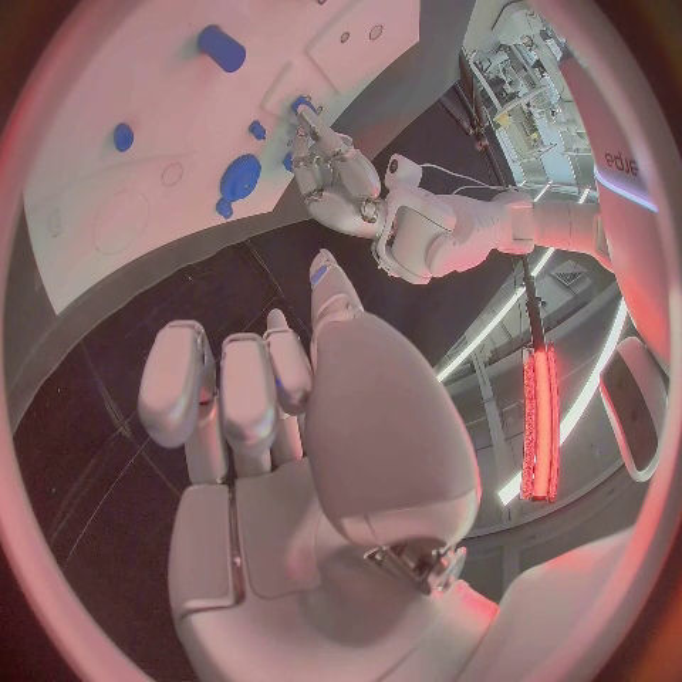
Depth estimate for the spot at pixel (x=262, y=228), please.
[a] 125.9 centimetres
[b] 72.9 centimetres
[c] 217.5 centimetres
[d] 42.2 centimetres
d
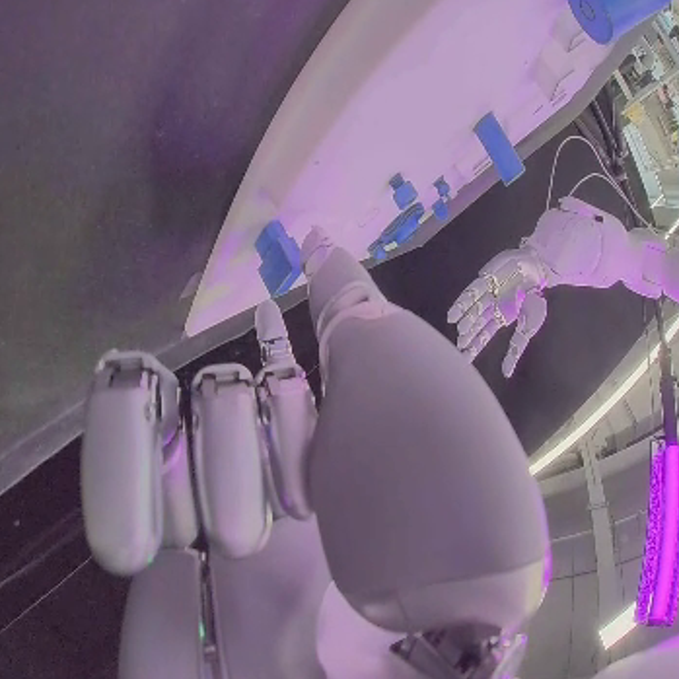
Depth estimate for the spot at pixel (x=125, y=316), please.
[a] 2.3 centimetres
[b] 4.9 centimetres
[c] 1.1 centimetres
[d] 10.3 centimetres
d
